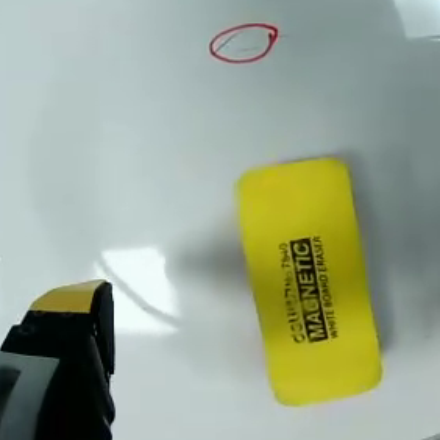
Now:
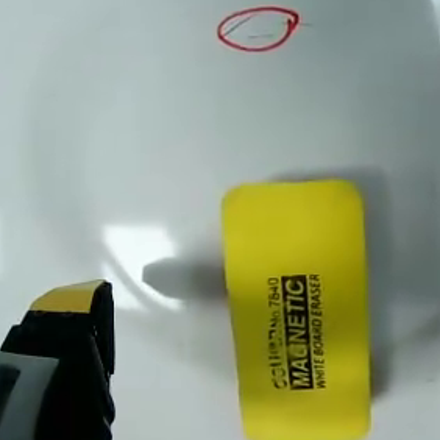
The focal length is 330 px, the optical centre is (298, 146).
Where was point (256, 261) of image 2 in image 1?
[268, 229]
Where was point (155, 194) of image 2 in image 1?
[171, 191]
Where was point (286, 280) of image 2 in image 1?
[293, 243]
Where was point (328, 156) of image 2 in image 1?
[316, 144]
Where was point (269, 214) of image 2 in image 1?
[274, 192]
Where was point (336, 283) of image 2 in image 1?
[335, 245]
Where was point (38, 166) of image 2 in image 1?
[57, 180]
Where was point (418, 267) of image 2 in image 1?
[404, 230]
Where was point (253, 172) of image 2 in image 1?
[254, 163]
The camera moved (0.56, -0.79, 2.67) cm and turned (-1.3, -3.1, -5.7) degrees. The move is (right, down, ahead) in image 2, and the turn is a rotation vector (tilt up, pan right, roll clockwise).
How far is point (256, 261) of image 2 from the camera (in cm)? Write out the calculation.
In image 1: (268, 229)
Lens distortion: too large to triangulate
Estimated depth ≈ 10.8 cm
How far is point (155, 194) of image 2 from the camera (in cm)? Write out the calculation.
In image 1: (171, 191)
Lens distortion: too large to triangulate
Estimated depth ≈ 13.7 cm
